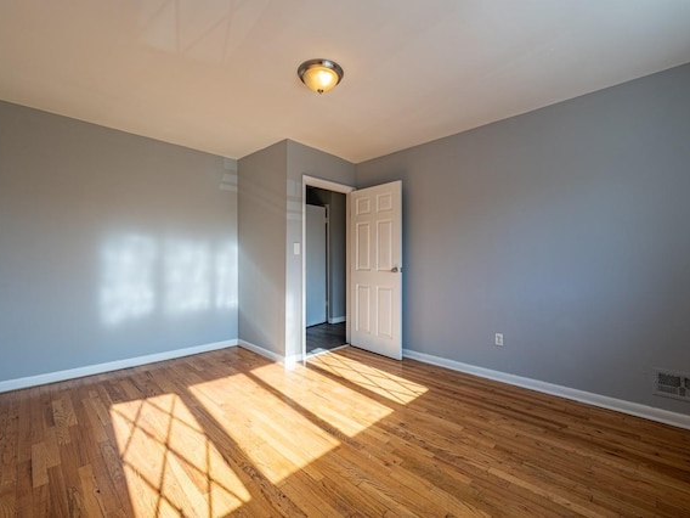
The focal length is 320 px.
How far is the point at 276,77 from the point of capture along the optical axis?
235 centimetres

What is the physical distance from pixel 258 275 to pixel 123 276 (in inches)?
55.4

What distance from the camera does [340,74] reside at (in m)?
2.28

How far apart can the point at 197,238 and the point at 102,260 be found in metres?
0.99

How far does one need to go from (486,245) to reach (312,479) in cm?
254

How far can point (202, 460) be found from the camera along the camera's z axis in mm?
1853

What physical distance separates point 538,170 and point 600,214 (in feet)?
2.01

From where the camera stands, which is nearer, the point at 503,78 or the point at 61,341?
the point at 503,78

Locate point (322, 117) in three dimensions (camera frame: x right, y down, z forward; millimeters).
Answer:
(-217, -1349, 3002)

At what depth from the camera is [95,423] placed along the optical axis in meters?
2.23

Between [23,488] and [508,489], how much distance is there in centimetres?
252

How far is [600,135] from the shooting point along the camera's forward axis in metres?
2.55

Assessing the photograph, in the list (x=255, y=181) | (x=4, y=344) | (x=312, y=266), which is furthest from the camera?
(x=312, y=266)

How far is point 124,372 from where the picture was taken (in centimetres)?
320

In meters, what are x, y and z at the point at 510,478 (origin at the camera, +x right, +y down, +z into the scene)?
(0.90, 1.19, 1.73)

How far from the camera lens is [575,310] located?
2667mm

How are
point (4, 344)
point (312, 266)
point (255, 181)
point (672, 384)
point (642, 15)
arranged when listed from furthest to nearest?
1. point (312, 266)
2. point (255, 181)
3. point (4, 344)
4. point (672, 384)
5. point (642, 15)

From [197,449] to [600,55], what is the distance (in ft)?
12.1

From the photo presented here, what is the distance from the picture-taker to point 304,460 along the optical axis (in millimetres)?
1864

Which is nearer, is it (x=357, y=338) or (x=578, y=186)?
(x=578, y=186)

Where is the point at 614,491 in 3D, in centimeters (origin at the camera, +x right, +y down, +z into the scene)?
(138, 120, 164)

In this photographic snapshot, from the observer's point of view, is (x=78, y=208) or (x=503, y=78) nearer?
(x=503, y=78)

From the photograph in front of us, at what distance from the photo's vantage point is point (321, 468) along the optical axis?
1.79 m
